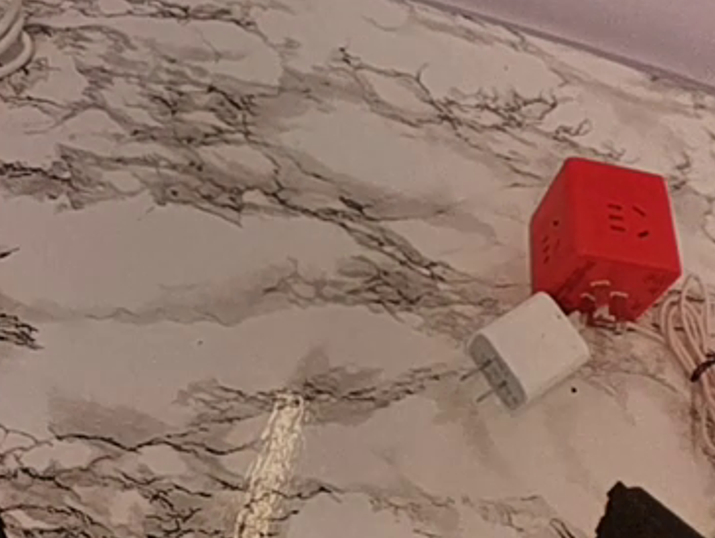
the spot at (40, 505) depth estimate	10.3 inches
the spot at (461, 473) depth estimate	11.8 inches
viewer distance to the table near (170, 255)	13.1 inches
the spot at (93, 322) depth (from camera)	12.2 inches
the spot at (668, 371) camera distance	13.5 inches
